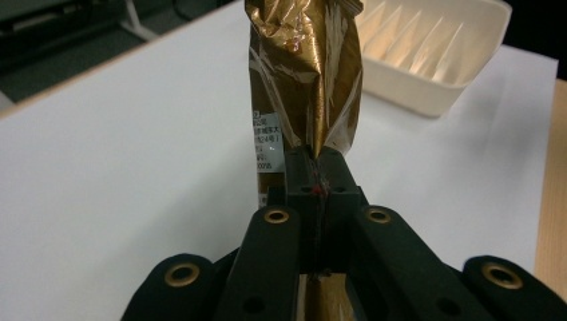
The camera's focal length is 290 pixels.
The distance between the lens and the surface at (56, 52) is 1.509 metres.
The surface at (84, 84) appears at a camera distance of 0.351 metres.
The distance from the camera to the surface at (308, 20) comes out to 0.094 metres.
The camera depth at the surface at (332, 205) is 0.078 metres.
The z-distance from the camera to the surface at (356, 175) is 0.280 metres.
